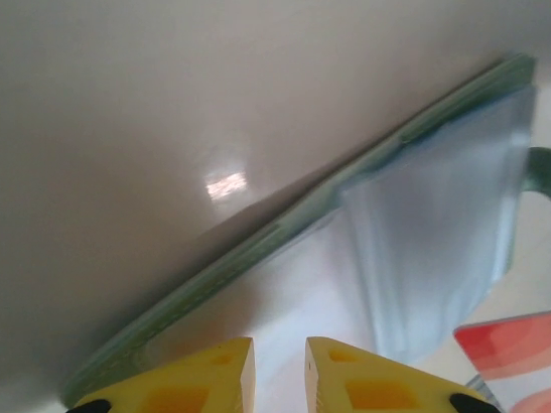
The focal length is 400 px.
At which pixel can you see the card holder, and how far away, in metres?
(253, 255), 0.097 metres

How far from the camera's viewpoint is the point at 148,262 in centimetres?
8.7

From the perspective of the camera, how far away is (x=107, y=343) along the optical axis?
87 mm

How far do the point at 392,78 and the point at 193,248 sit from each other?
0.221ft

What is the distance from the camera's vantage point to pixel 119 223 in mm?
79

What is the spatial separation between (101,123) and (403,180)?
0.081m

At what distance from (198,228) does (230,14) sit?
0.045m

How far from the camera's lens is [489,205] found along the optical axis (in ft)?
0.487

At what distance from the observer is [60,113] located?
66 millimetres

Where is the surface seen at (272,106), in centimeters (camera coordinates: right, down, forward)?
(-0.1, -2.2, 8.8)

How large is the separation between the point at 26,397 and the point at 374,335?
0.343 feet

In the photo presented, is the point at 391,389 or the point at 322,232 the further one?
the point at 322,232

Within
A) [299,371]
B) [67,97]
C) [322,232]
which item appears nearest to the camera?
[67,97]

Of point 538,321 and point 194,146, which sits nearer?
point 194,146

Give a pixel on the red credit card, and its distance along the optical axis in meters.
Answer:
[540,371], 0.117 meters

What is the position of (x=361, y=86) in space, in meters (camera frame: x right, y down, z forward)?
(0.022, -0.030, 0.100)

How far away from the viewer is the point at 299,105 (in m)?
0.092

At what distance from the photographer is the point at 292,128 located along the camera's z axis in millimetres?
93

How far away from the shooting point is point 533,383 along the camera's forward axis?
0.120 meters
